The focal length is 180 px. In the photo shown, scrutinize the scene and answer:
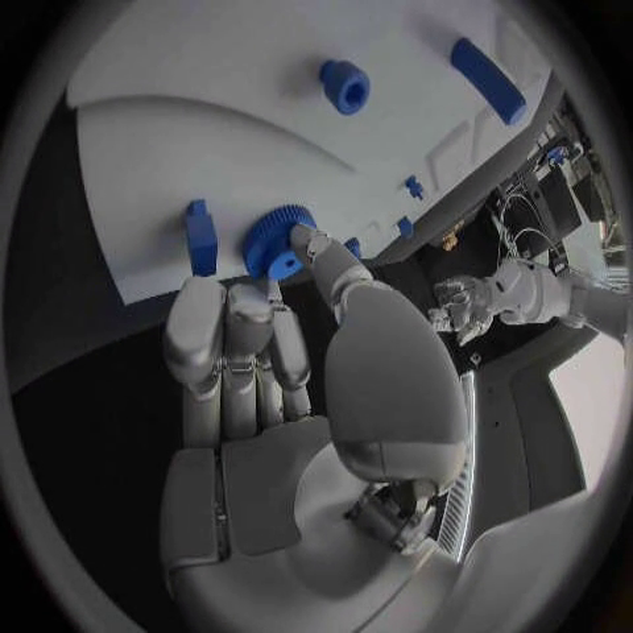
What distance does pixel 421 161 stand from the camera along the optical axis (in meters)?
0.127

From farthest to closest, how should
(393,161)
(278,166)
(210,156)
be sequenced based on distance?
(393,161) → (278,166) → (210,156)

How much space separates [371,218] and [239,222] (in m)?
0.155

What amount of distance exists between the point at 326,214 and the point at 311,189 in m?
0.037

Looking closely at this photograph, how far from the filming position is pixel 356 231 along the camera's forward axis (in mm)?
207

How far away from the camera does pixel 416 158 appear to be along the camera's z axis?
0.398ft

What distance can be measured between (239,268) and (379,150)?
0.135 metres

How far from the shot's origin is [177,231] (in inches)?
3.12

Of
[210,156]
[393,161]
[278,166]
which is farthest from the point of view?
[393,161]

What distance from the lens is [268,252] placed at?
12.3 cm

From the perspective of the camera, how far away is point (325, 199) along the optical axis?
0.127 m

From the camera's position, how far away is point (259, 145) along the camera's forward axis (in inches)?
2.64

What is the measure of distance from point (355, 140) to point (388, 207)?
0.126 metres

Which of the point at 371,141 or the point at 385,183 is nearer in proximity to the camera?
the point at 371,141

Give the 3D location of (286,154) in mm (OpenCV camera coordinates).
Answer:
(-13, -68, 79)

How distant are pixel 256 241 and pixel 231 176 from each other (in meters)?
0.042

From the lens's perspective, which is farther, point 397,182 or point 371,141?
point 397,182

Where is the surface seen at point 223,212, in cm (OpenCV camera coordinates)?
(-5.1, -4.8, 9.0)

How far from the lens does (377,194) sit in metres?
0.153

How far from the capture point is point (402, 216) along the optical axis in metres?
0.238

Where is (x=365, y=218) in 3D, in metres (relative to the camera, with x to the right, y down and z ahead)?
(0.062, -0.090, 0.186)

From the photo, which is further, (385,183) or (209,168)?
(385,183)

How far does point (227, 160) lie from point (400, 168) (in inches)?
5.53
